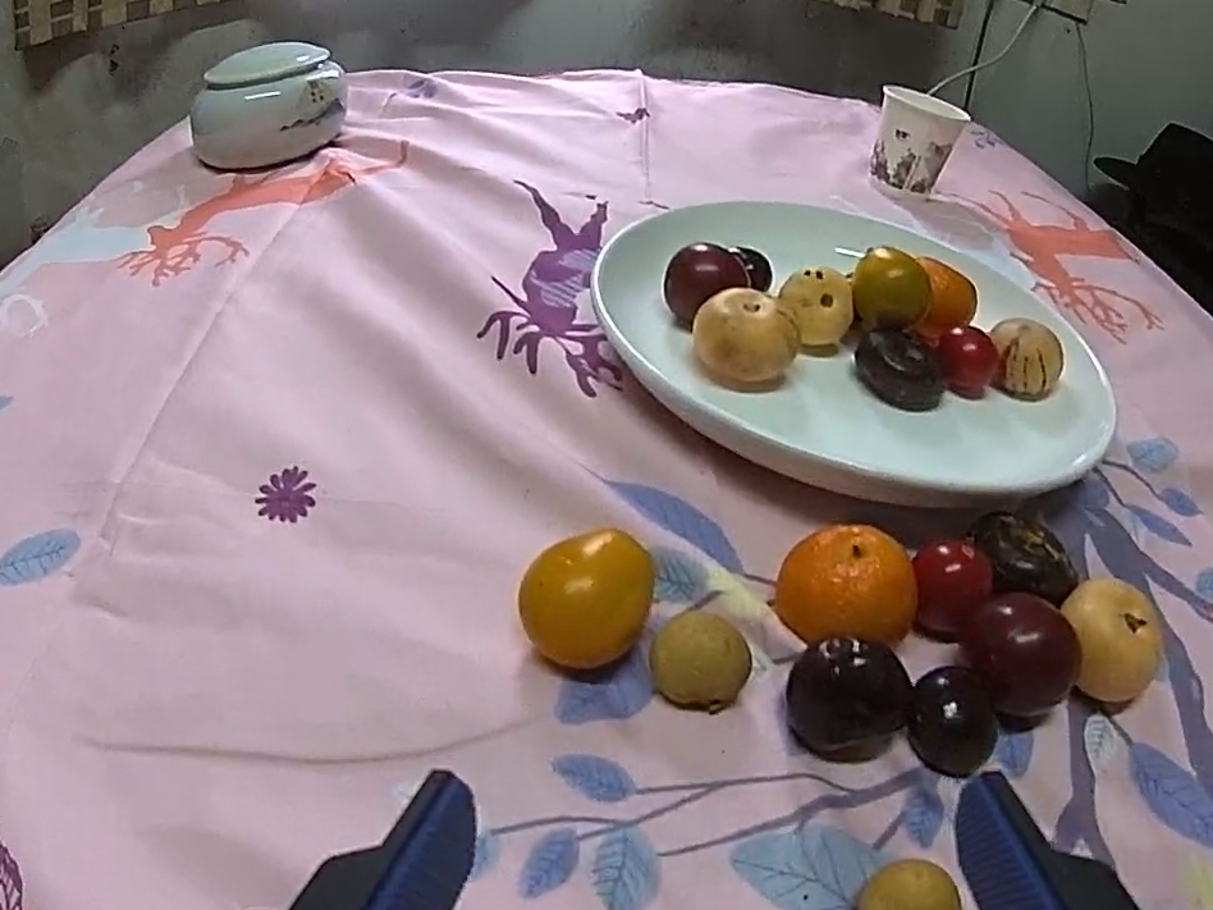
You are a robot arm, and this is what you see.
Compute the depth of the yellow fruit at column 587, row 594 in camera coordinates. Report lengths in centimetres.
approximately 21.8 centimetres
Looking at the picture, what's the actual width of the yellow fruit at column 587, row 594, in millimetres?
approximately 39 millimetres
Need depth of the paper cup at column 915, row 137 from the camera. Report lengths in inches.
approximately 20.6 inches
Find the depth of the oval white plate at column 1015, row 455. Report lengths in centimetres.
approximately 33.8 centimetres
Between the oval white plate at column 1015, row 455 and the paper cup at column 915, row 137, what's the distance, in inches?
approximately 13.3 inches
